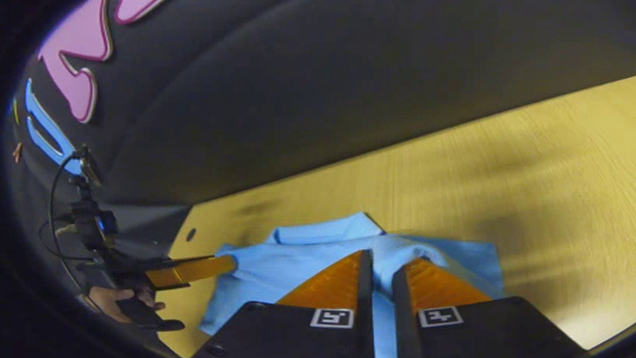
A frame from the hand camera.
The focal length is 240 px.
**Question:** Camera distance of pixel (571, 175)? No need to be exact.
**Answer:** That's 4 inches.

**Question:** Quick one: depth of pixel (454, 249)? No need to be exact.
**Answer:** It's roughly 6 inches from the lens.

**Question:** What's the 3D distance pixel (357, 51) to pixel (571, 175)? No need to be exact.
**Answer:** approx 9 inches

